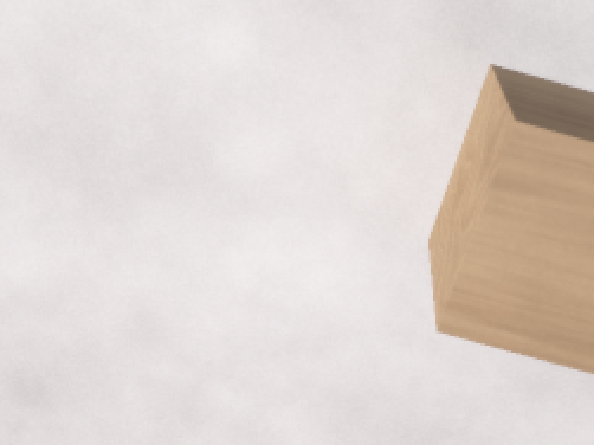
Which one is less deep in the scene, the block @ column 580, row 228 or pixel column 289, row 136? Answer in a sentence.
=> Of the block @ column 580, row 228 and pixel column 289, row 136, the lower depth value goes to the block @ column 580, row 228.
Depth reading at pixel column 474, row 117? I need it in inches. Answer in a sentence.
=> The range from the camera to pixel column 474, row 117 is 9.1 in.
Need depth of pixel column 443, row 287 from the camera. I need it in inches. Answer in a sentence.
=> The depth of pixel column 443, row 287 is 8.3 in.
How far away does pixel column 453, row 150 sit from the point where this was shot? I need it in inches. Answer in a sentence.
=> The camera sees pixel column 453, row 150 at a depth of 9.4 in.
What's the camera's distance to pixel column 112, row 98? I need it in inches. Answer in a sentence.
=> The depth at pixel column 112, row 98 is 9.6 in.
